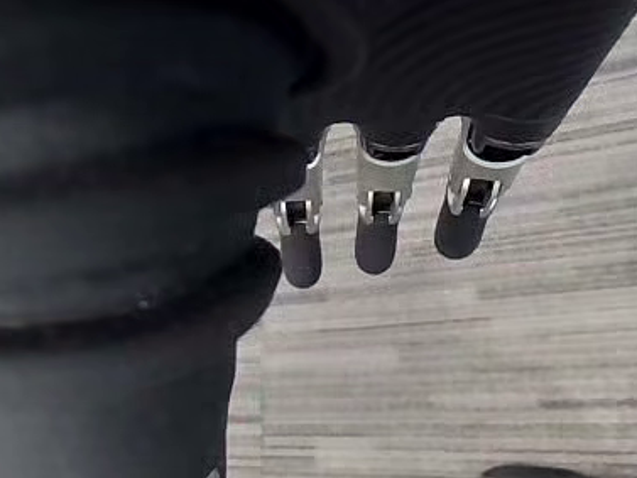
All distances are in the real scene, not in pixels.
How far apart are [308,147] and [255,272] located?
0.73 inches

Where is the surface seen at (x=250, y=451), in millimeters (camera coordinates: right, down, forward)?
(-85, 268, 620)

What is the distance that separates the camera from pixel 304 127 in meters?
0.067

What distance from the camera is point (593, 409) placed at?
49.8 centimetres

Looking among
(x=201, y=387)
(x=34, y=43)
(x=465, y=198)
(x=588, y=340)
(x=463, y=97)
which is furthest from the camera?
(x=588, y=340)

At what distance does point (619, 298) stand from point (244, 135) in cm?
55.9

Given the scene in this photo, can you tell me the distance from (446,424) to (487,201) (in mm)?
455

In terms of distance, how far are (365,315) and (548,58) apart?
0.539 m

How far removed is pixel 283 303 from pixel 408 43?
0.585 metres

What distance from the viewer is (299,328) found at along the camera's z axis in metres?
0.632

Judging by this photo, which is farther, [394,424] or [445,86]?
[394,424]

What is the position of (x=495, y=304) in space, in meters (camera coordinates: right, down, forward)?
(0.194, 0.073, 0.552)

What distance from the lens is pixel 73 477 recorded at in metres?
0.057

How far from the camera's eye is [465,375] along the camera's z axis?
54.9 cm

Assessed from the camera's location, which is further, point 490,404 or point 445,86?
point 490,404

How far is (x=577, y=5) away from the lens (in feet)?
0.219

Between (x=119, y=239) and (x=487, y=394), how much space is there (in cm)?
55.4

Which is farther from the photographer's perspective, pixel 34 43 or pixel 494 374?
pixel 494 374

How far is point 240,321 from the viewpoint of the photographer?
6.2 cm

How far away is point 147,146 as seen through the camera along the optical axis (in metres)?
0.047

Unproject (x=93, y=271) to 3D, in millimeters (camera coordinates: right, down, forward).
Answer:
(-22, 3, 50)

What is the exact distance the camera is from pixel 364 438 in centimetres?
57.3

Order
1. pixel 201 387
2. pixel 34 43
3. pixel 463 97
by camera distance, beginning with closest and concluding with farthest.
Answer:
pixel 34 43 < pixel 201 387 < pixel 463 97
